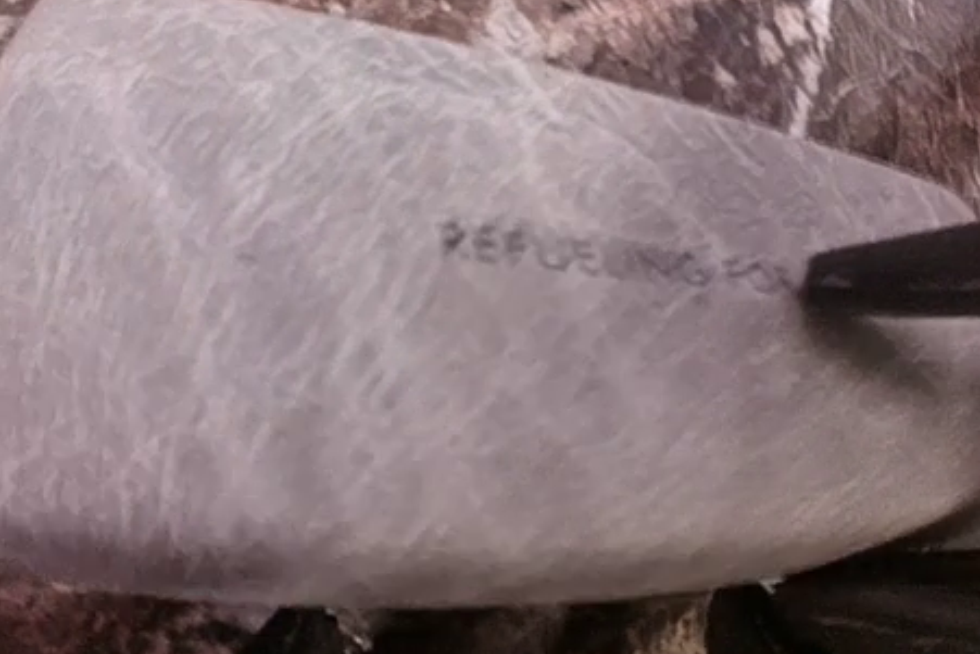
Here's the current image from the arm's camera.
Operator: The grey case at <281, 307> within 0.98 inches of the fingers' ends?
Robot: No.
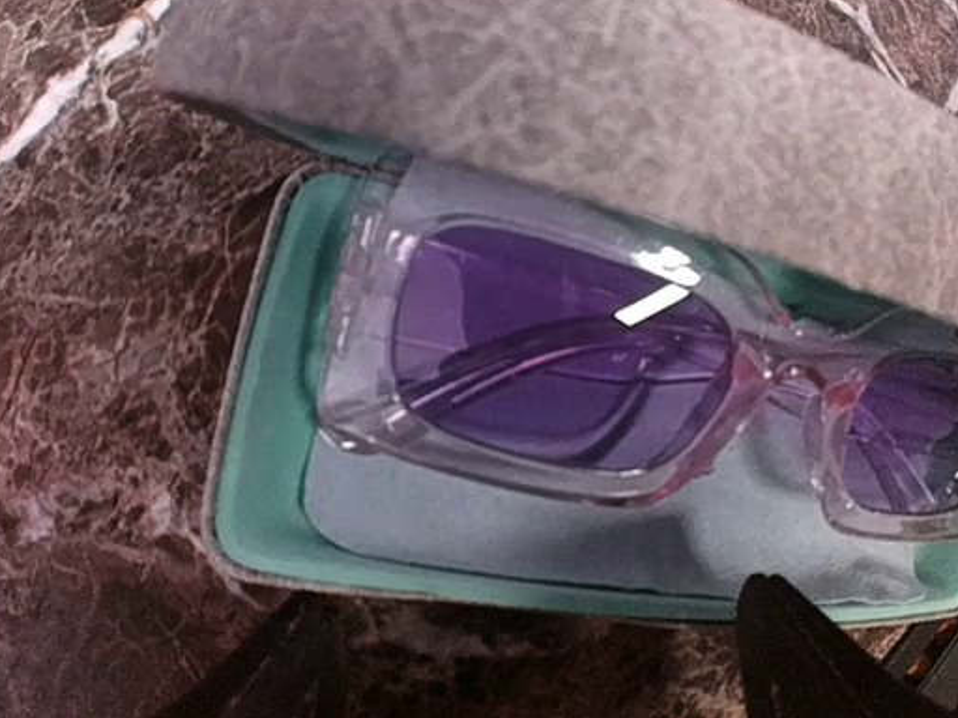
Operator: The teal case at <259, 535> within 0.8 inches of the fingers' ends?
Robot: No.
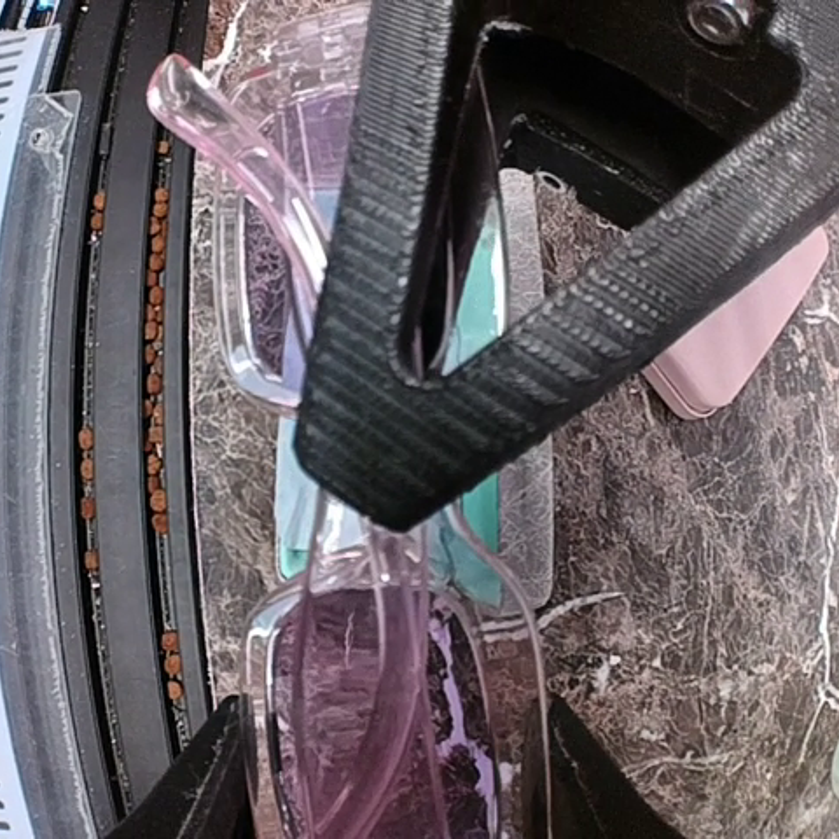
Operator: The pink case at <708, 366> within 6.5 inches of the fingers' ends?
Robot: No.
